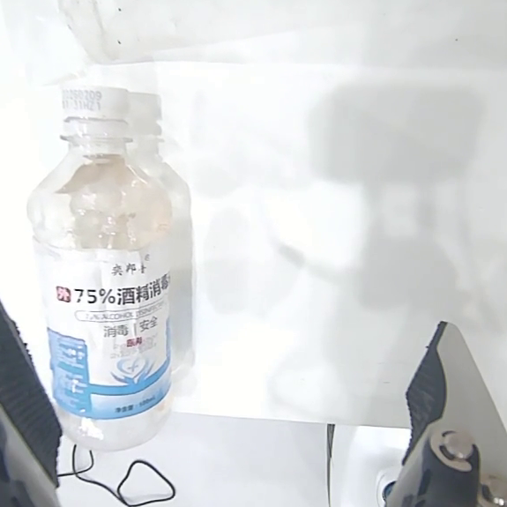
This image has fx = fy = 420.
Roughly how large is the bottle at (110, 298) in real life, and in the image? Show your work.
True span ≈ 17.5 cm
Opposite edges: (83, 88), (130, 446)
Apparent span = √((130 - 83)² + (446 - 88)²) = 361 px
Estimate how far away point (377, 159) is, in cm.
19.6
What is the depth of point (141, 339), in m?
0.207
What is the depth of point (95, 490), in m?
1.257
